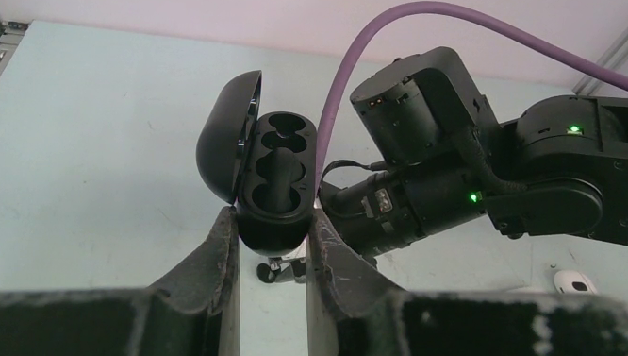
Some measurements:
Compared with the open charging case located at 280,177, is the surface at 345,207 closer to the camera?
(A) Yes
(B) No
B
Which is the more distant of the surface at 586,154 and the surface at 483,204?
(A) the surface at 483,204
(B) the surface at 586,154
A
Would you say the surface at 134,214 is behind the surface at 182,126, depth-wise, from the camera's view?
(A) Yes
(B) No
B
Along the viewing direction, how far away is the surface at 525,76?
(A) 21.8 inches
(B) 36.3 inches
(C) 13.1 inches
B
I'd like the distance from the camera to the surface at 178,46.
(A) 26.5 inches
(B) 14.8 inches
A
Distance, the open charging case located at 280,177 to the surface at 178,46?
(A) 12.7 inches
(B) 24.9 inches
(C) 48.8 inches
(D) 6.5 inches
B
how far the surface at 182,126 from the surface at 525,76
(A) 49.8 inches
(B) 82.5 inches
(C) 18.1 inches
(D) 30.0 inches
D
